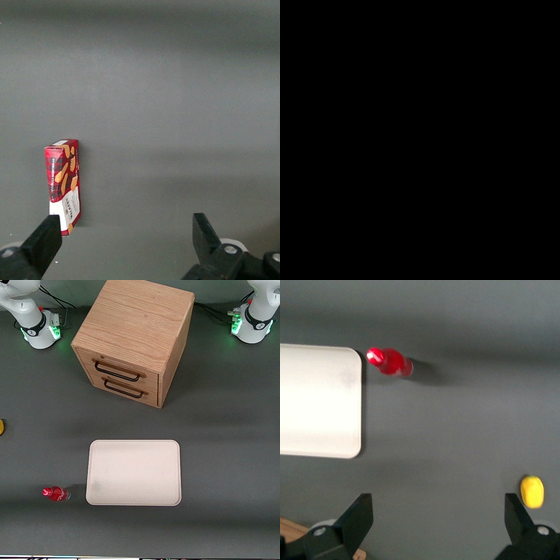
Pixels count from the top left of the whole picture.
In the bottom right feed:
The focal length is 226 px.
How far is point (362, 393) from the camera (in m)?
0.55
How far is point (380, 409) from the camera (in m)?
0.55
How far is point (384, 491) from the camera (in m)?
0.58
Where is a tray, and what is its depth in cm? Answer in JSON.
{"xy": [307, 400], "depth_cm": 54.8}
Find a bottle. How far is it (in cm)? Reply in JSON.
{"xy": [389, 361], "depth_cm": 39.2}
